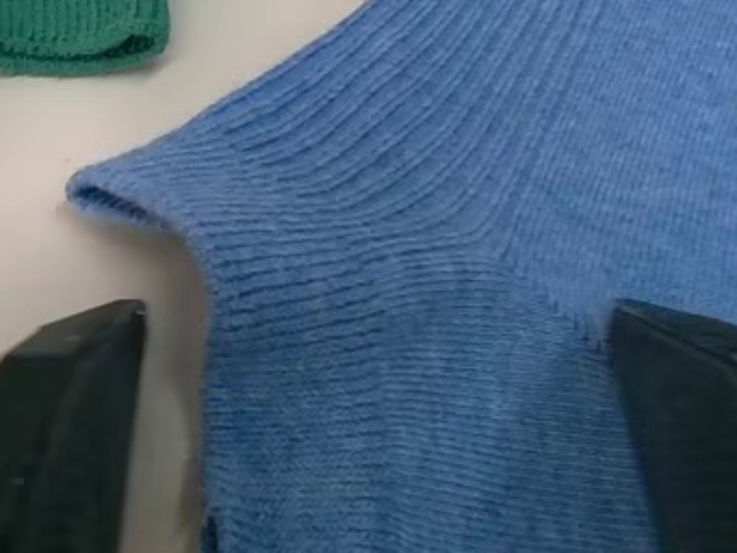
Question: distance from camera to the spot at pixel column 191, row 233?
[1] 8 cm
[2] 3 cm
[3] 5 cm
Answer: [1]

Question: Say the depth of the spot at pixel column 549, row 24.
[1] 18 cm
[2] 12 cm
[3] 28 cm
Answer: [2]

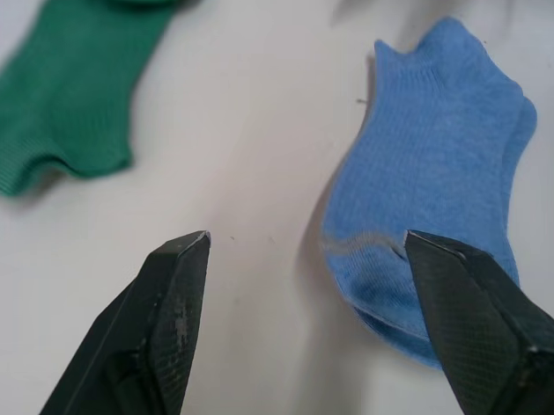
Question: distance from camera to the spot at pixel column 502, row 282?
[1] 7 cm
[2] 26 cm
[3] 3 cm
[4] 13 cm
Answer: [1]

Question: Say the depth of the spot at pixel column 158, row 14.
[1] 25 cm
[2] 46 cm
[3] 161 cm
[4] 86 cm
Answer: [1]

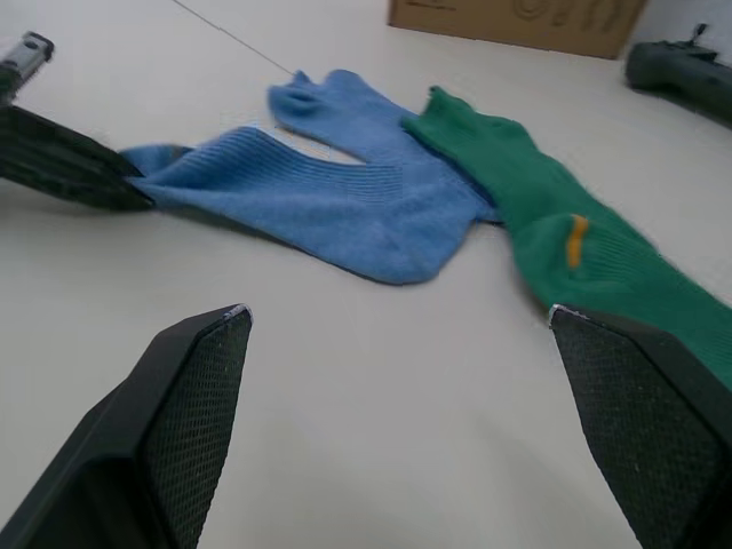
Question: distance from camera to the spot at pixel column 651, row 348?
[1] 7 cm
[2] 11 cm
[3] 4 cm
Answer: [1]

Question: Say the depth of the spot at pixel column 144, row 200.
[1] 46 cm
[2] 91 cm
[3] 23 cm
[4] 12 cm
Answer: [3]

